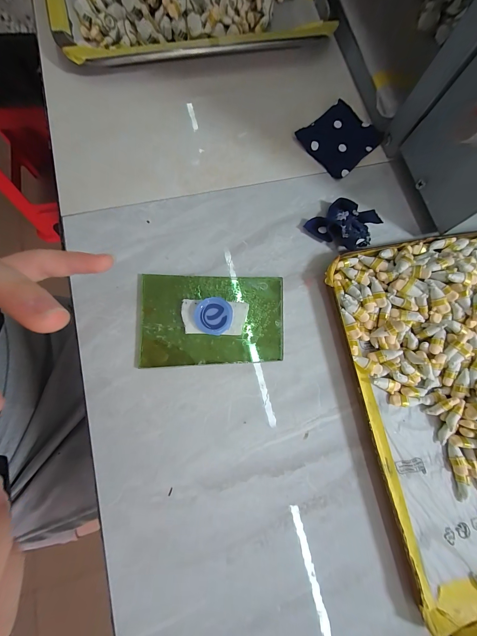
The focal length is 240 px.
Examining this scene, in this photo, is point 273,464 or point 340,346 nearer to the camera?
point 273,464

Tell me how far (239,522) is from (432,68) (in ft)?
1.095

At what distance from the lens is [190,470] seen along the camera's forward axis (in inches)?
6.21

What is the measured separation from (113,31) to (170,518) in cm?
39.3

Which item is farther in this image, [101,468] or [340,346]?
[340,346]

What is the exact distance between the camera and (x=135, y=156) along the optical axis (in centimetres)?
20.7

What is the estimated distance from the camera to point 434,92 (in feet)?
0.588

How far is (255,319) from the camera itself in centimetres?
18.0

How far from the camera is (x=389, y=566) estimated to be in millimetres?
156

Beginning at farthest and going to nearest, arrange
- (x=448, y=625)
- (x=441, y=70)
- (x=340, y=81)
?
(x=340, y=81) → (x=441, y=70) → (x=448, y=625)

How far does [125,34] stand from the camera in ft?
0.705

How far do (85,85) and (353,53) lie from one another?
254mm

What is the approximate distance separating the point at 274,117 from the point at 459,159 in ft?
0.505

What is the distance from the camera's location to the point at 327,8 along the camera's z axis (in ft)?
0.771

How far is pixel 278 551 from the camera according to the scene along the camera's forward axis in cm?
15.2

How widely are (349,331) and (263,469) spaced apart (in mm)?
112

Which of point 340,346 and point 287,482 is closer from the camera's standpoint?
point 287,482

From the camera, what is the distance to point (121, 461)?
6.11 inches

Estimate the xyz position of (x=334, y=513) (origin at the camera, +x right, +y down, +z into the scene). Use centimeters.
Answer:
(6.3, 12.8, 15.9)

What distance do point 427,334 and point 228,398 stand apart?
149mm

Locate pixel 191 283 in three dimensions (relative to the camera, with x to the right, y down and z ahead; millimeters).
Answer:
(-35, -26, 182)

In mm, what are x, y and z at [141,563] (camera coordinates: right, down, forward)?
(-59, 148, 145)

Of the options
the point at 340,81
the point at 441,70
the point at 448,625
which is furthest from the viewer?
the point at 340,81
